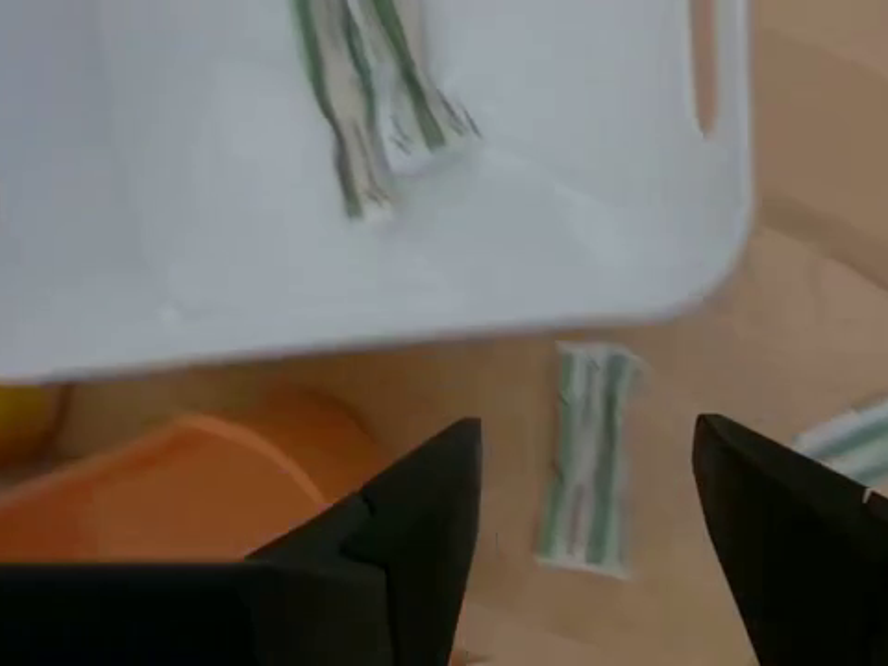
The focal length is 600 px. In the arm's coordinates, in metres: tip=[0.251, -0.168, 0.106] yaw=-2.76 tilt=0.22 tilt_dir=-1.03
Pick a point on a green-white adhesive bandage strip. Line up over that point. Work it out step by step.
Green-white adhesive bandage strip: at (581, 539)
Spot straight below the gripper: (569, 345)
Gap right in the image ≈ 0.006 m
Gap up in the image ≈ -0.074 m
Image right, in the arm's axes = (cos(yaw), sin(yaw)) = (cos(-2.76), sin(-2.76)) = (-0.928, -0.372)
Image up, in the arm's axes = (-sin(yaw), cos(yaw)) = (0.372, -0.928)
Move = gap right × image right + gap up × image up = 0.006 × (-0.928, -0.372) + (-0.074) × (0.372, -0.928) = (-0.033, 0.066) m
Goal = tip + move = (0.251, -0.168) + (-0.033, 0.066) = (0.218, -0.102) m
Length of the move = √((-0.033)² + 0.066²) = 0.074 m
Lined up to begin with (within 0.02 m)? 0.074 ≥ 0.02, so no
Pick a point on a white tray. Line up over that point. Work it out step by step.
White tray: at (165, 248)
Spot straight below the gripper: (569, 345)
Gap right in the image ≈ -0.141 m
Gap up in the image ≈ 0.034 m
Image right, in the arm's axes = (cos(yaw), sin(yaw)) = (cos(-2.76), sin(-2.76)) = (-0.928, -0.372)
Image up, in the arm's axes = (-sin(yaw), cos(yaw)) = (0.372, -0.928)
Move = gap right × image right + gap up × image up = -0.141 × (-0.928, -0.372) + 0.034 × (0.372, -0.928) = (0.143, 0.021) m
Goal = tip + move = (0.251, -0.168) + (0.143, 0.021) = (0.394, -0.147) m
Length of the move = √(0.143² + 0.021²) = 0.145 m
Lined up to begin with (within 0.02 m)? 0.145 ≥ 0.02, so no
